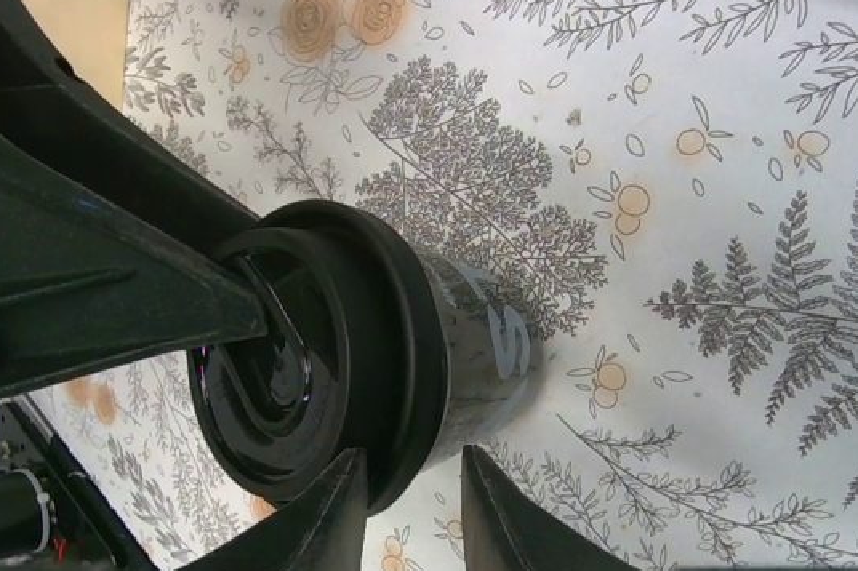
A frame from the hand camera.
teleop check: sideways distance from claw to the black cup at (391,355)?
0.2 inches left.
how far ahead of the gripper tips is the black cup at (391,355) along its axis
Around 0.7 inches.
